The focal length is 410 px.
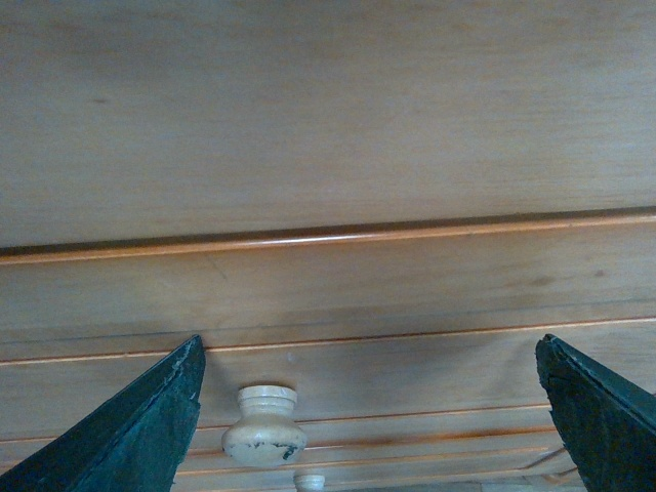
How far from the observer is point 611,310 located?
10.0 centimetres

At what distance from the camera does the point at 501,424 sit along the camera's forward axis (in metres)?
0.176

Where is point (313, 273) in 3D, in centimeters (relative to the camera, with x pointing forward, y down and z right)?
(7.8, 0.4, -0.3)

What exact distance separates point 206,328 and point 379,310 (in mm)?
40

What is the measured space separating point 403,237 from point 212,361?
6.4 centimetres

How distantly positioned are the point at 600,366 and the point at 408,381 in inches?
2.19

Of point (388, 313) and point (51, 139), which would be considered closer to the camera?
point (51, 139)

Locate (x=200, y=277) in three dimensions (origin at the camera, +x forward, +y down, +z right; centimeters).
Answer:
(7.9, 0.5, -2.5)

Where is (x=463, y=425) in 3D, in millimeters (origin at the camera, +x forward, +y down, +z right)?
(174, 75, 58)

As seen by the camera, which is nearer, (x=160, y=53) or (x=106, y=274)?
(x=160, y=53)

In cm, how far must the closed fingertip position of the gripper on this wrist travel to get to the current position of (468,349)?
3.3

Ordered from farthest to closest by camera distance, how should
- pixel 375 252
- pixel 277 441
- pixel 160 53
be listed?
pixel 277 441, pixel 375 252, pixel 160 53

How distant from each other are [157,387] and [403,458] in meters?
0.183

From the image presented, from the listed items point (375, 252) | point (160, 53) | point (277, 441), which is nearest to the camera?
point (160, 53)

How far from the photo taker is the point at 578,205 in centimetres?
7.0

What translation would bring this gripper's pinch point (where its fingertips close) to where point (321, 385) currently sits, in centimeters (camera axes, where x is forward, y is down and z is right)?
(2.4, 1.9, -1.0)

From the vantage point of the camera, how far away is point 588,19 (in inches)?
1.91

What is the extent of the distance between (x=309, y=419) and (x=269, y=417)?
38 mm

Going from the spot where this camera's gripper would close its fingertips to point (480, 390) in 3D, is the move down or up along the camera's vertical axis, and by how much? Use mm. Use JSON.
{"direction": "down", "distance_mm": 24}

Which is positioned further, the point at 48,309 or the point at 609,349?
the point at 609,349

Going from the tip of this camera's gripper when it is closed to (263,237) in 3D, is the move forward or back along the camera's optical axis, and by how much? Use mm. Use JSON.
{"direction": "back", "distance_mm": 29}

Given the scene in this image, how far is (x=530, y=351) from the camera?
115 mm

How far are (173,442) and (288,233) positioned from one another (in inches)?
2.02

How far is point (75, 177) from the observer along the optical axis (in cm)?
6.0

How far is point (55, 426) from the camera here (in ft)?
0.453

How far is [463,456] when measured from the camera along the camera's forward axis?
22.6 centimetres

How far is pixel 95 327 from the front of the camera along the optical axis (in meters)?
0.091
